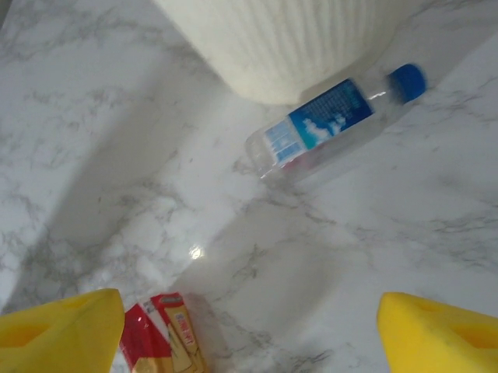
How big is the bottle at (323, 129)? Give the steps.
Real span ≈ 16.2 cm
Edges: (256, 169), (422, 73)
Span in pixels = sqrt((422 - 256)^2 + (169 - 73)^2) = 192 px
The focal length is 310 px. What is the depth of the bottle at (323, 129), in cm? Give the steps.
Distance = focal length * real span / span in pixels = 310 * 16.2 / 192 = 26.2 cm
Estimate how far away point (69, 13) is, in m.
0.528
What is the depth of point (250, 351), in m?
0.279
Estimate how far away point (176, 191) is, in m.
0.353
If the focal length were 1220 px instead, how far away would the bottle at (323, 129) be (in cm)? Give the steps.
Distance = focal length * real span / span in pixels = 1220 * 16.2 / 192 = 102.9 cm
